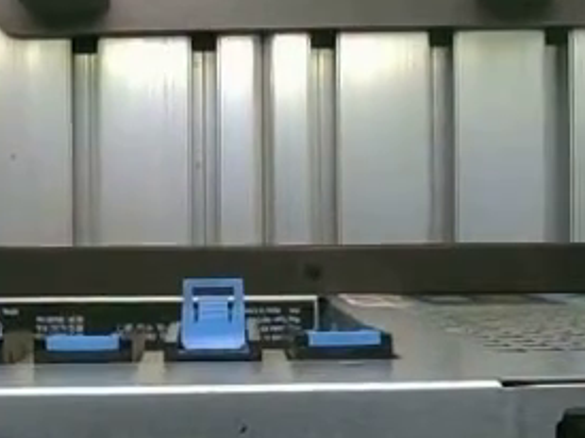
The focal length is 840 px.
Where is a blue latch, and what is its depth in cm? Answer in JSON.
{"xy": [213, 300], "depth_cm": 14.7}
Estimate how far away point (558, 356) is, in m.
0.133
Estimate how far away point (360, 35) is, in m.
0.281
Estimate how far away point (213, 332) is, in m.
0.139
